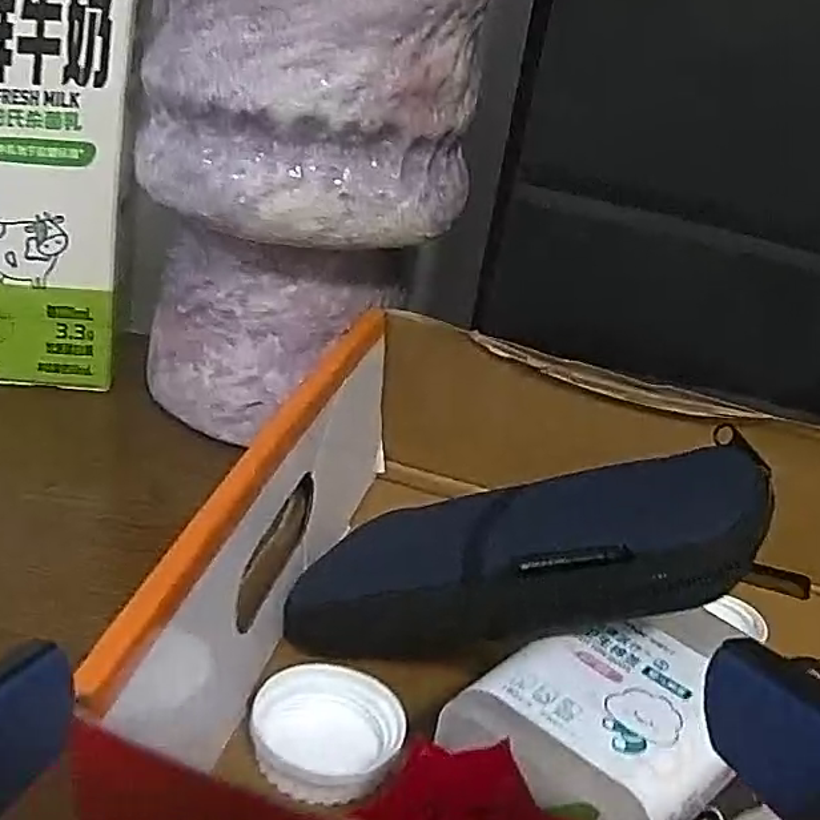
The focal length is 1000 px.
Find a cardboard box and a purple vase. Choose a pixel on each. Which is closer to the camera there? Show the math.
Cardboard box: at (418, 410), depth ~ 38.3 cm
Purple vase: at (308, 63), depth ~ 32.1 cm
Comparison: 32.1 < 38.3
Closer: purple vase
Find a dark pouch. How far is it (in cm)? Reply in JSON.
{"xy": [626, 537], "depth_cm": 24.1}
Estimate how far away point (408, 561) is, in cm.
28.0
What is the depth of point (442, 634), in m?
0.268
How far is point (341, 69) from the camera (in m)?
0.322
